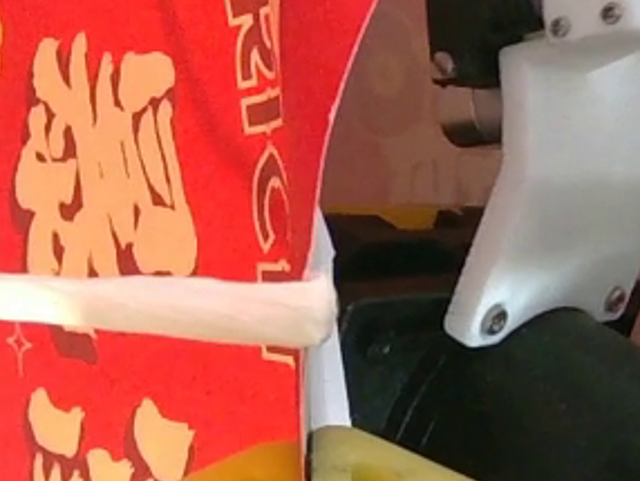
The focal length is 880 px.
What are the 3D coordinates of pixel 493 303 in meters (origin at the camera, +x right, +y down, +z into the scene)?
(0.030, 0.011, 0.155)

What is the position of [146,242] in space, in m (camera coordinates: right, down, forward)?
(-0.026, 0.000, 0.132)

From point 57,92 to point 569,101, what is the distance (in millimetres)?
93

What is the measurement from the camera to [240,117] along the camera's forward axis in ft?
0.351

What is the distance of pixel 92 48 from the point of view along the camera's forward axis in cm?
14.6

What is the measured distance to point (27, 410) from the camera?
0.180 m

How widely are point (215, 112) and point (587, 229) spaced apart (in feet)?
0.265

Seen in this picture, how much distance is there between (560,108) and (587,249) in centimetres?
3.0

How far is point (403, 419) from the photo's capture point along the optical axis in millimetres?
164

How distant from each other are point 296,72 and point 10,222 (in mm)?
115

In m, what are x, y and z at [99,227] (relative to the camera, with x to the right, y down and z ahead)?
(-0.037, -0.002, 0.147)

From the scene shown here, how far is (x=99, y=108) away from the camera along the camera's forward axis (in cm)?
14.5

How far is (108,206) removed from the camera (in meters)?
0.144

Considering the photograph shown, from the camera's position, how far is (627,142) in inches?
6.38

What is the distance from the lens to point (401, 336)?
0.156 m

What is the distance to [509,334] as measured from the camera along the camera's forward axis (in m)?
0.162

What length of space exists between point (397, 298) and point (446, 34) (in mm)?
47
